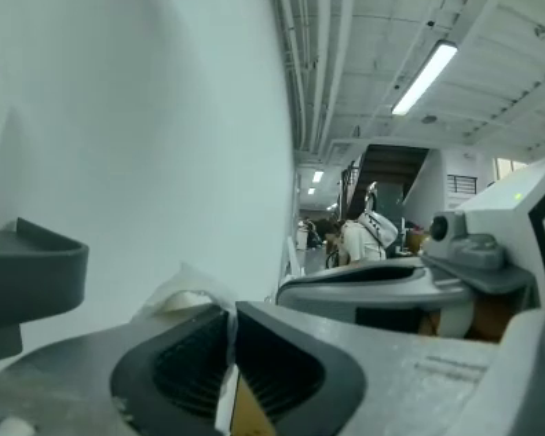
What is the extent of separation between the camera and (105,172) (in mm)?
142

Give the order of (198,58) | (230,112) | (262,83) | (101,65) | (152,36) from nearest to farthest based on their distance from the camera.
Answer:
(101,65)
(152,36)
(198,58)
(230,112)
(262,83)

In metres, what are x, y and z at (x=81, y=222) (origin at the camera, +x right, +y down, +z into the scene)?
(-0.152, 0.008, 0.125)

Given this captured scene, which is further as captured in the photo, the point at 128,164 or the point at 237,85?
the point at 237,85

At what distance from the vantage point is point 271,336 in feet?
0.261

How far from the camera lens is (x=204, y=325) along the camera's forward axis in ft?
0.265

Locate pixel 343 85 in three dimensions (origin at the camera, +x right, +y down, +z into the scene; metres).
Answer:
(0.959, -1.613, 2.327)

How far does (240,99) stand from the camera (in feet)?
1.634

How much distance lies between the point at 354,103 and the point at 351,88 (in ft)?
1.124

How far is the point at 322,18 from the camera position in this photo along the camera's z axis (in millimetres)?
1113

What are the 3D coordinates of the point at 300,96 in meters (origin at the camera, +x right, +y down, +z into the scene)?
(0.356, -1.309, 2.085)

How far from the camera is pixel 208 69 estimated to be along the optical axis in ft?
1.007

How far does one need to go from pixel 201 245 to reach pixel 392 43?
2483 mm

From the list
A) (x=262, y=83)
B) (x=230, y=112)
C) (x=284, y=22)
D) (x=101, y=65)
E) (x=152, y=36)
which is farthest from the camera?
(x=284, y=22)

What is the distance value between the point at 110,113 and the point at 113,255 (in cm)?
13.7

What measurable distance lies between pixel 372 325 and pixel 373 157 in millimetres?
4428

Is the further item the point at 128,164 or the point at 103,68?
the point at 128,164

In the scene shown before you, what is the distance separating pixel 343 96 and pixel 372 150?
1.639 metres

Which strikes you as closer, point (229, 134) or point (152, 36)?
point (152, 36)

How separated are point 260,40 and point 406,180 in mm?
4311

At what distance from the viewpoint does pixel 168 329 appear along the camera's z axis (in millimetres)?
66

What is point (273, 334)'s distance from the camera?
7.9cm

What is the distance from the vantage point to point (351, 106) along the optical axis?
275.0 cm
